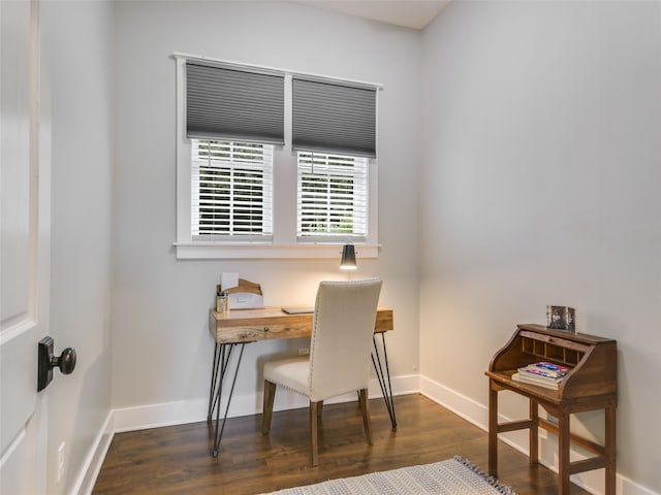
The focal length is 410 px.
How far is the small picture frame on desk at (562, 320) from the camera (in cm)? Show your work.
Endpoints: (546, 318), (575, 318)
Actual size ~ 15.1 cm
Size in the image = 575 - 546 = 29 px
Depth = focal length * actual size / size in the image = 410 * 15.1 / 29 = 213.5 cm
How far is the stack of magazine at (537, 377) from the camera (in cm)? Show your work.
Endpoints: (518, 368), (564, 378)
Actual size ~ 23.0 cm
Size in the image = sqrt((564 - 518)**2 + (378 - 368)**2) = 47 px
Depth = focal length * actual size / size in the image = 410 * 23.0 / 47 = 200.6 cm
